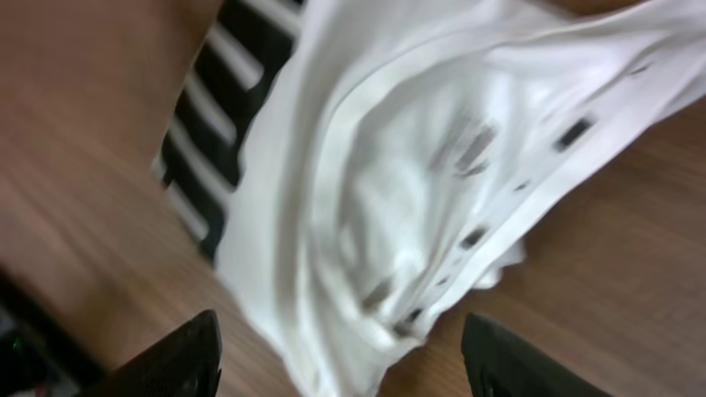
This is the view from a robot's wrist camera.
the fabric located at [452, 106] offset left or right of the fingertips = 5 centimetres to the right
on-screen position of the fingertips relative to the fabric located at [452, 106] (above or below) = Below
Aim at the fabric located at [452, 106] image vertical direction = Up
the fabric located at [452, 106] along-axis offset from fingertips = 11 centimetres
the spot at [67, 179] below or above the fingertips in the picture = Above
